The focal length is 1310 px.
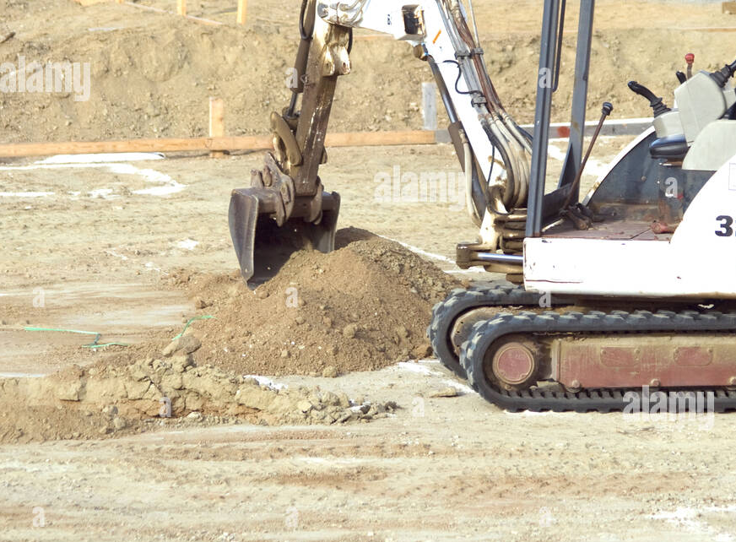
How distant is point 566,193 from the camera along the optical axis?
24.7 feet

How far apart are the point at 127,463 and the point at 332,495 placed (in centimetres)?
109

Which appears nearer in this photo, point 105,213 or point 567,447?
point 567,447

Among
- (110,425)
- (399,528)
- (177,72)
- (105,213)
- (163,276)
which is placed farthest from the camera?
(177,72)

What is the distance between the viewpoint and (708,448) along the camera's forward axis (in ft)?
22.2

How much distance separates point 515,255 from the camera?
7.53 meters

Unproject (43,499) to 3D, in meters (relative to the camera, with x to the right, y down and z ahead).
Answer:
(-1.47, 1.04, 6.07)

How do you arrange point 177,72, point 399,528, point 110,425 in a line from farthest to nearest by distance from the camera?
point 177,72 → point 110,425 → point 399,528

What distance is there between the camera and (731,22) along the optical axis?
1981 cm

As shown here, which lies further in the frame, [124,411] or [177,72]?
[177,72]

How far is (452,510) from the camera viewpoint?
5.97 meters

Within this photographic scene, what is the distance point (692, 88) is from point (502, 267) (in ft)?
4.85

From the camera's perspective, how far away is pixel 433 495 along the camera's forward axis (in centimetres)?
614

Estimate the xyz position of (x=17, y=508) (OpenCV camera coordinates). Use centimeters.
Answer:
(-156, 106, 597)

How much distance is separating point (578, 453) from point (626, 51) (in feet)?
41.5

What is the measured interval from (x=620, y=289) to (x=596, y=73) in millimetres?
11315

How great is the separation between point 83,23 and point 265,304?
1110 centimetres

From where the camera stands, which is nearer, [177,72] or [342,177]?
[342,177]

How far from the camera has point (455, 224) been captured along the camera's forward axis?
1284 cm

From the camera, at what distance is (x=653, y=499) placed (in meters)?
6.09

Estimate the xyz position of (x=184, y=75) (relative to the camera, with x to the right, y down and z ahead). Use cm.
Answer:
(-243, -259, 1742)

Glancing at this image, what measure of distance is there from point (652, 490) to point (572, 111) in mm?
2127

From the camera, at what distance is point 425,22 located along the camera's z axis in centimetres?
762
